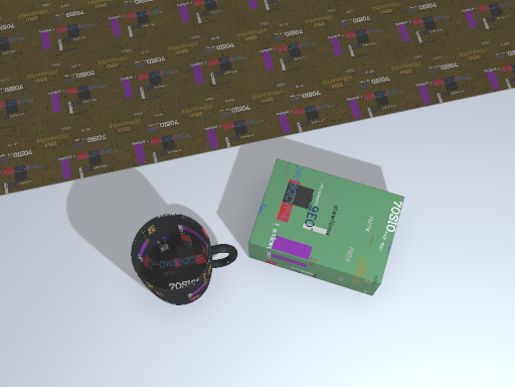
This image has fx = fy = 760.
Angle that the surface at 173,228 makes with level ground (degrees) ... 87°
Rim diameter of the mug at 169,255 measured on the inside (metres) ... 0.08 metres
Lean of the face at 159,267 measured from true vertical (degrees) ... 89°
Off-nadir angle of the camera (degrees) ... 19°
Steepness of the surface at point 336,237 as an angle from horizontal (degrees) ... 0°
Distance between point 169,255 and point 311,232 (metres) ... 0.19 metres
